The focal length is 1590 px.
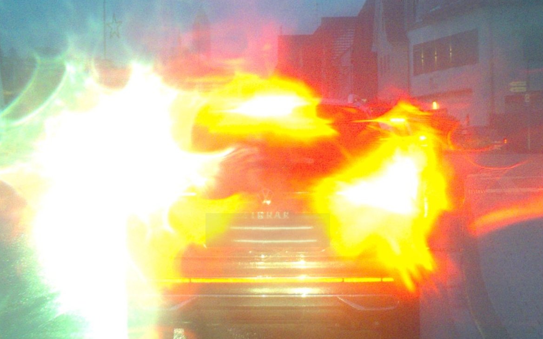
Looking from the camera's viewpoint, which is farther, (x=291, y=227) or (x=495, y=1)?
(x=495, y=1)

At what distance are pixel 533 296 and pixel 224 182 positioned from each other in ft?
15.9

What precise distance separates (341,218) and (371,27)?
109cm

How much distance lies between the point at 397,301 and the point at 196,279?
3.75 feet

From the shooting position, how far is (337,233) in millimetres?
9076

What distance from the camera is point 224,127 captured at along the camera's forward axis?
9214 millimetres

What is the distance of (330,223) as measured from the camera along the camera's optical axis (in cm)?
905

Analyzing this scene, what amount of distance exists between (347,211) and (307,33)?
1.03 m

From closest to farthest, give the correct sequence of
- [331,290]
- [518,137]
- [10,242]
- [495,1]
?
[331,290], [10,242], [518,137], [495,1]

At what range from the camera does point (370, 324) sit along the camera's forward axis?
9.01 m

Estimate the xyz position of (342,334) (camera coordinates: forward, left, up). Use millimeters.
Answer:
(8968, -400, -921)

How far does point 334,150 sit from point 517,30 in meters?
70.8

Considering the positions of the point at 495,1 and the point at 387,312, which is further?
the point at 495,1

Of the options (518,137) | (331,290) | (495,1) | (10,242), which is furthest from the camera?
(495,1)

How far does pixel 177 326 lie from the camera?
29.7 feet

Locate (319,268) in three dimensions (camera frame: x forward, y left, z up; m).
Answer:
(9.04, -0.27, -0.55)

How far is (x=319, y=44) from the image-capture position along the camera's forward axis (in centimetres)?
895

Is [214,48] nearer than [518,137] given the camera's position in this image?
Yes

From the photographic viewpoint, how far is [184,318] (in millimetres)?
9031

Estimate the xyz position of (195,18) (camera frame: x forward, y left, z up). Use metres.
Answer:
(9.12, 0.44, 0.86)

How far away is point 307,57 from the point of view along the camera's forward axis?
906 cm

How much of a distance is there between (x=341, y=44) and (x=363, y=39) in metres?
0.14

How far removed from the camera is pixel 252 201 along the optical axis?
29.8 feet
